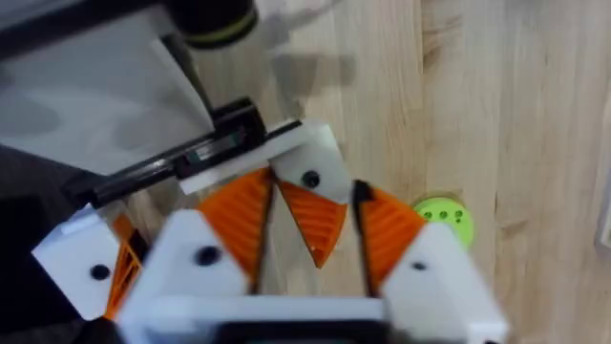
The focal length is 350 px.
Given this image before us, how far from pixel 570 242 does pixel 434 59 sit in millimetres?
319

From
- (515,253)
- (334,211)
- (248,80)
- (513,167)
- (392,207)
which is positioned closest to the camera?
(392,207)

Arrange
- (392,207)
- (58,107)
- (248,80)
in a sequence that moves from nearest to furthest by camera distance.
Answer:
(58,107) → (392,207) → (248,80)

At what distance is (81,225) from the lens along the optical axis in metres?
0.191

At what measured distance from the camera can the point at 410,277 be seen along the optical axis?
0.458ft

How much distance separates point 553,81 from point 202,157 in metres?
0.410

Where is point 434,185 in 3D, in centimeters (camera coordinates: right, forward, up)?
(14.8, 41.4, -2.3)

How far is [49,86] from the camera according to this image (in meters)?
0.097

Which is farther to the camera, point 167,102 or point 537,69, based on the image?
point 537,69

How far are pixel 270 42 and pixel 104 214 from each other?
0.224 m

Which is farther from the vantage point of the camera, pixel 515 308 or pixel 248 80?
pixel 515 308

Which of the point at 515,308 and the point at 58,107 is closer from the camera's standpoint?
the point at 58,107

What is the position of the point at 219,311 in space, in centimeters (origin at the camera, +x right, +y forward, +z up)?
(-3.0, 11.4, -4.7)

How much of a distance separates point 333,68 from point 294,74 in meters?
0.041

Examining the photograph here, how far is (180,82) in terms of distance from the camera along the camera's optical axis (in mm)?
128

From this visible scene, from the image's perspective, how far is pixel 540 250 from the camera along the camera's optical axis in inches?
18.28

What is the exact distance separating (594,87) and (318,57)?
1.082ft

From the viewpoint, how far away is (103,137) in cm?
13.4

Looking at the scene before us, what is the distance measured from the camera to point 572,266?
0.479m

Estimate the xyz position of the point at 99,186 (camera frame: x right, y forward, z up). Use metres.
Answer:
(-0.104, 0.172, -0.010)

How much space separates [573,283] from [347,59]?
0.448m

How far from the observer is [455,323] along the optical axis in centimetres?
11.0

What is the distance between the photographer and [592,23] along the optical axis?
0.387 meters
